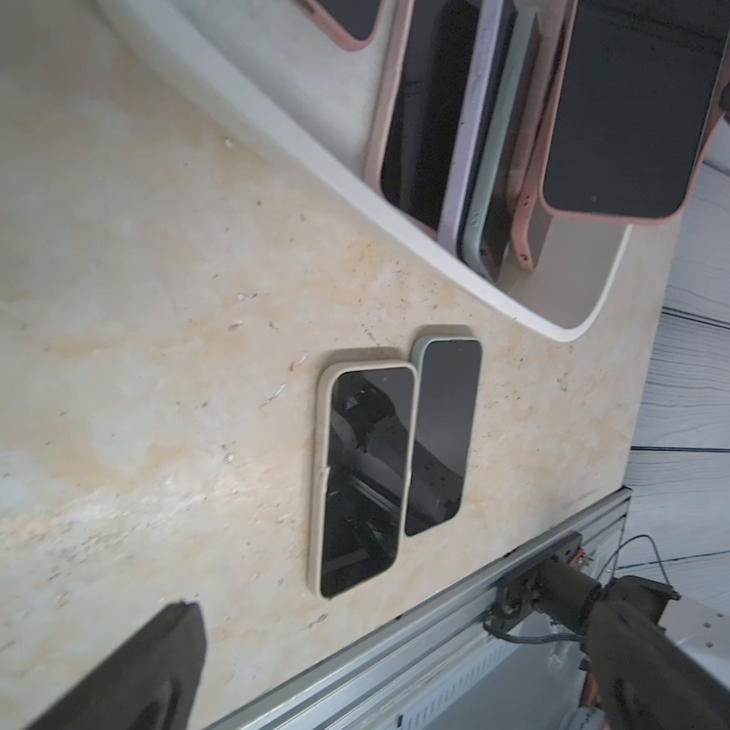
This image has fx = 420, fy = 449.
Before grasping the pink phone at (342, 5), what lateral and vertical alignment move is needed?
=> left by 1 in / up by 6 in
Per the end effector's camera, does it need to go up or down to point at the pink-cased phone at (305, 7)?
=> up
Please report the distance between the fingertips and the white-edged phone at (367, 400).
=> 7 in
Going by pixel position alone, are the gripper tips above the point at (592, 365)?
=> no
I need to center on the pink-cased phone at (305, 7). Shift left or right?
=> left
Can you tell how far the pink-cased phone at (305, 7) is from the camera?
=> 7 in
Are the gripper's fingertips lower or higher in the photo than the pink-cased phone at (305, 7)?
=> lower
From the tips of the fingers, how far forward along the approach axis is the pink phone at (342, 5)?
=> 7 in
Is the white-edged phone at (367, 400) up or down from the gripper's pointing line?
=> down
